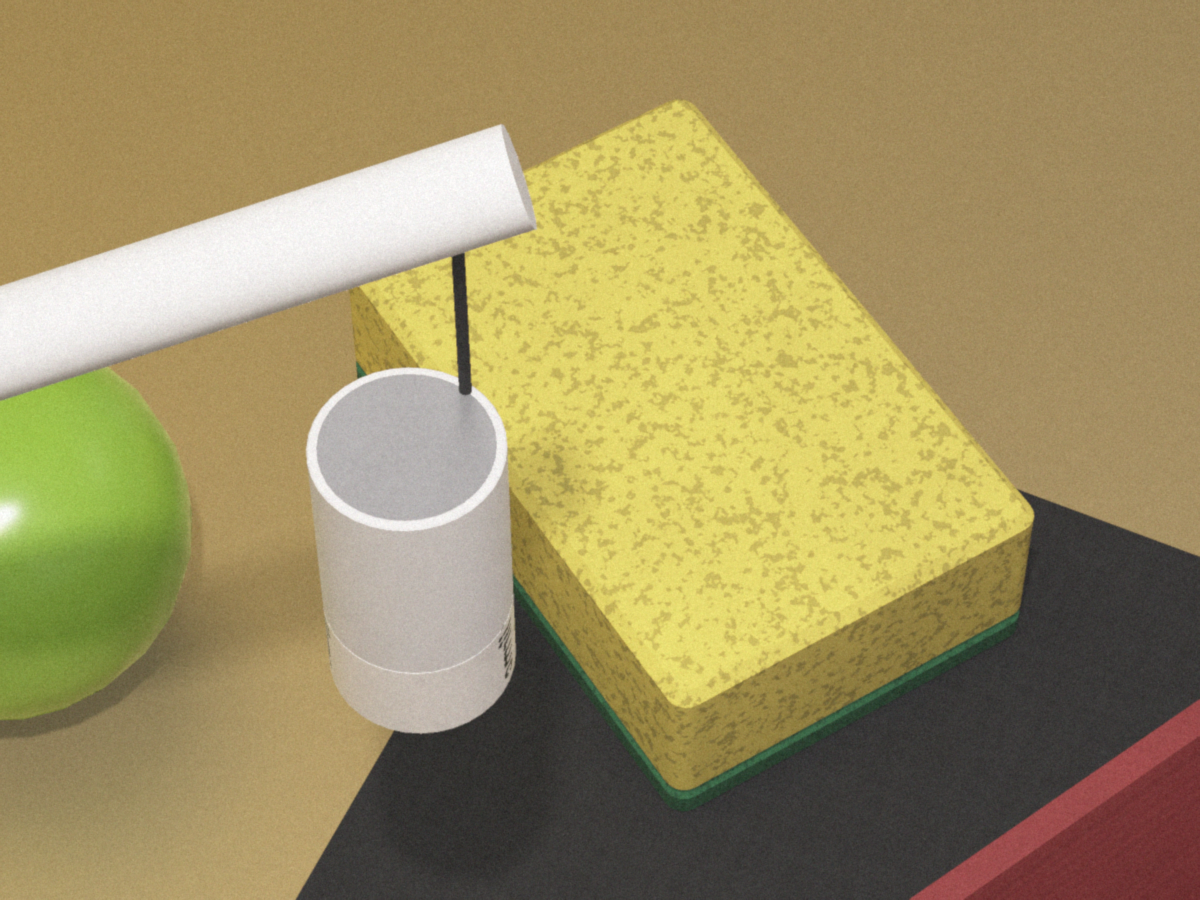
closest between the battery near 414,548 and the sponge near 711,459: The battery.
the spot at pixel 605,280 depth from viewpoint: 682 millimetres.
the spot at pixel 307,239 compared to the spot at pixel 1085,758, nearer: The spot at pixel 307,239.
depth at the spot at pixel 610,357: 672 millimetres.
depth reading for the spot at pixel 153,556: 643 millimetres.
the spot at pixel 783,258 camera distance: 684 millimetres.
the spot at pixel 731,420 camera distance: 664 millimetres.
